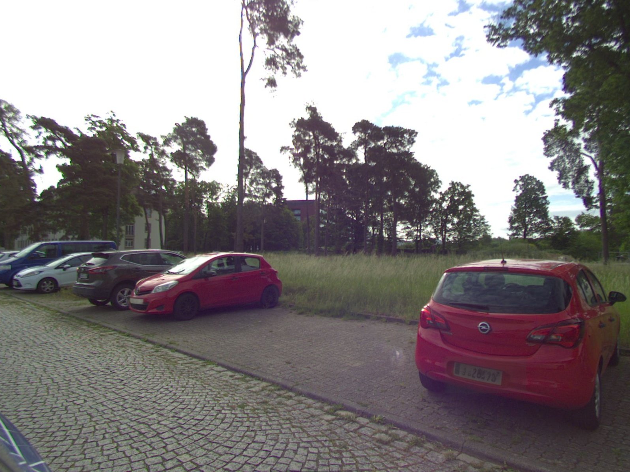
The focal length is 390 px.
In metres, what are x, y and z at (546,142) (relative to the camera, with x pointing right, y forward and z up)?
(24.73, 41.80, 9.70)

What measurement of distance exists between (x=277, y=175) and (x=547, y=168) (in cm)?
4938

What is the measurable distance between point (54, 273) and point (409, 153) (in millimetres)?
47333

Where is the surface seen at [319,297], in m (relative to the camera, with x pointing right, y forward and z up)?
(0.12, 10.65, -1.63)

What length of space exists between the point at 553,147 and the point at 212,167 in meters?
40.1

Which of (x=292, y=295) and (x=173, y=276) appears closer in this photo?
(x=173, y=276)

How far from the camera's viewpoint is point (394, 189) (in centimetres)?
5453

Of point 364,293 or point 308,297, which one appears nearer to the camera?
point 364,293

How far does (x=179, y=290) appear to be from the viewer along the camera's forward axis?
8.63m

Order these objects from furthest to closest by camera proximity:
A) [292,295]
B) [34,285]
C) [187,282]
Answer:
1. [34,285]
2. [292,295]
3. [187,282]

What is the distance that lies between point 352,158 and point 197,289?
45.8m

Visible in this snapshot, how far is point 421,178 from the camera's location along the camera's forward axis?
5000cm

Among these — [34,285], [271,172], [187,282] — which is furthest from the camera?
[271,172]

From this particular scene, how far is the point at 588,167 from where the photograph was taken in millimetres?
39916

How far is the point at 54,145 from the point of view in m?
37.5

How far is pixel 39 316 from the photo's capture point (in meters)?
9.78

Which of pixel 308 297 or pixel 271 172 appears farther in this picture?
pixel 271 172

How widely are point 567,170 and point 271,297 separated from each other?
43494 mm

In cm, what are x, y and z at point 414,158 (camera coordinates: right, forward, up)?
(1296, 5117, 982)

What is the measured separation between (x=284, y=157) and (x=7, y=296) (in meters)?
55.3

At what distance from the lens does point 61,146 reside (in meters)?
38.1

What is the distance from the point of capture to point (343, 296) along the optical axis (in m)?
10.3

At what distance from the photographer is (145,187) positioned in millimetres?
75567
